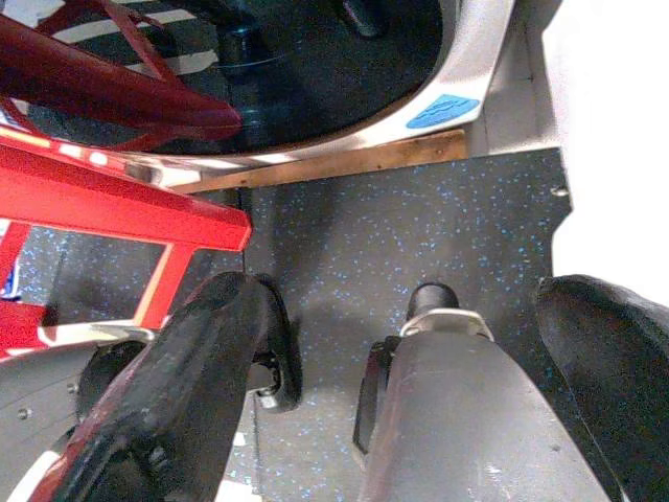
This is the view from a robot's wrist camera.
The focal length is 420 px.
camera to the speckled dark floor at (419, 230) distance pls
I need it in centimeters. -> I'd say 58.8 cm.
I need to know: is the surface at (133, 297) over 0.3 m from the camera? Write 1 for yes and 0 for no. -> 1
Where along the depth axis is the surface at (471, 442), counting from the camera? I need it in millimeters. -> Approximately 115 mm.
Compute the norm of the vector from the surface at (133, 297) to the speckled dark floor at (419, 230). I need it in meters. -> Roughly 0.478 m in a straight line.
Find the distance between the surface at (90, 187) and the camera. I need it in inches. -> About 16.5 in.
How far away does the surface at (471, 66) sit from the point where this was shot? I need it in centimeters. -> Roughly 45.2 cm from the viewpoint.
